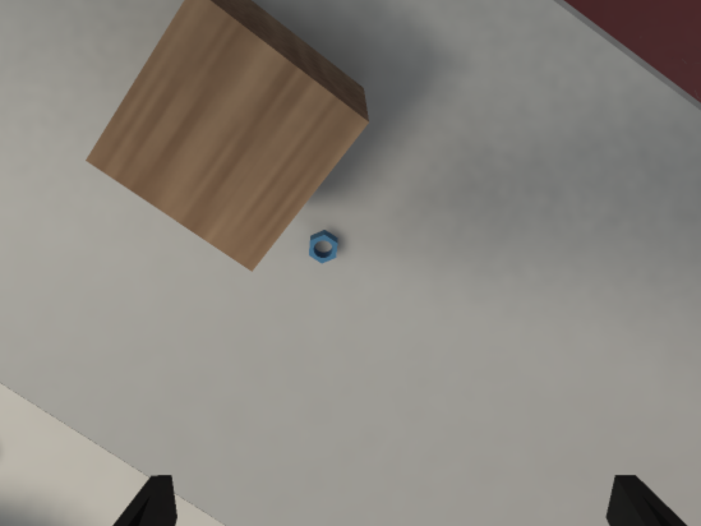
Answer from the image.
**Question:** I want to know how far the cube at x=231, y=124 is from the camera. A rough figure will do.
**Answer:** Around 16 centimetres.

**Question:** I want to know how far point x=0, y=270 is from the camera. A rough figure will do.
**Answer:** Around 23 centimetres.

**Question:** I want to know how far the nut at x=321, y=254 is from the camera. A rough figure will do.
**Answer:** Around 23 centimetres.

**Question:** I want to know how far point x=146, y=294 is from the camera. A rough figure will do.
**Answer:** Around 23 centimetres.

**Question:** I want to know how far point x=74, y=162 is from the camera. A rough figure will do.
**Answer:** Around 21 centimetres.

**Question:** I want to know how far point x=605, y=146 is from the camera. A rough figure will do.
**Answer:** Around 21 centimetres.

